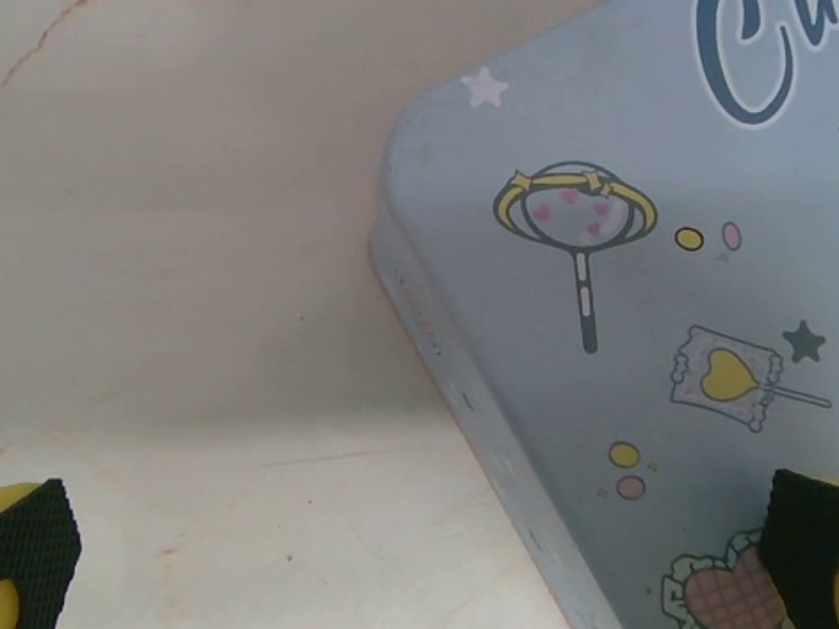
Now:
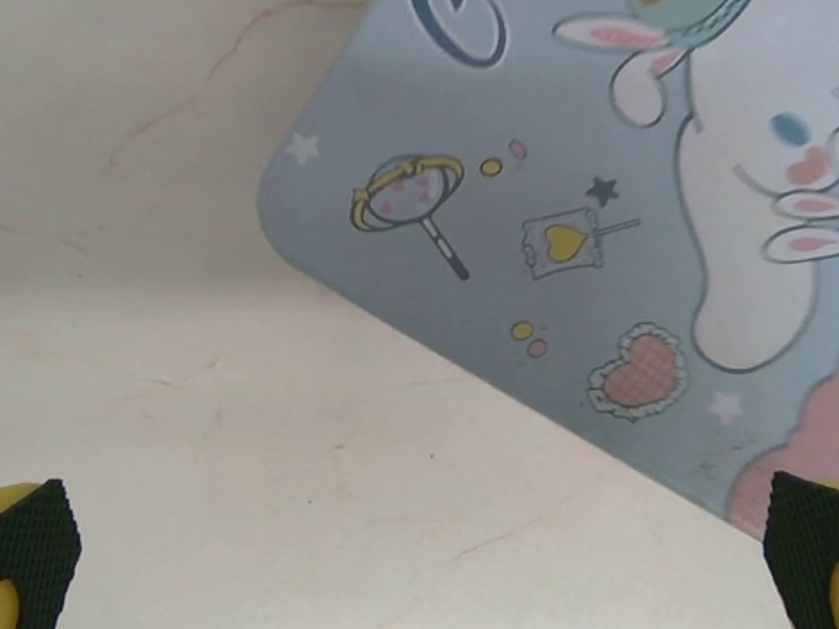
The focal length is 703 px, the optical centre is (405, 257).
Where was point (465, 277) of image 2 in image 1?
moved
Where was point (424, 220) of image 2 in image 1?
moved
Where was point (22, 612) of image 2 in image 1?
on the gripper
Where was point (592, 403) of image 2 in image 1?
moved
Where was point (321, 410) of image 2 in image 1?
[145, 505]
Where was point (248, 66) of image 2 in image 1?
[57, 67]
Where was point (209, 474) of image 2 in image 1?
out of view
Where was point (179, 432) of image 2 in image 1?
out of view
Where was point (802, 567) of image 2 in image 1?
on the gripper
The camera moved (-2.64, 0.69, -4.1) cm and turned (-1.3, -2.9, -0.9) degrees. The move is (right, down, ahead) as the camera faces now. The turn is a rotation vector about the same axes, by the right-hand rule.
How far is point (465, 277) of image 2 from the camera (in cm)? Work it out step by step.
Match in image 1: it moved, so can't triangulate
Depth ≈ 12.9 cm
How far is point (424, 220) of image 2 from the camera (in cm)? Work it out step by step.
Match in image 1: it moved, so can't triangulate
Depth ≈ 12.9 cm
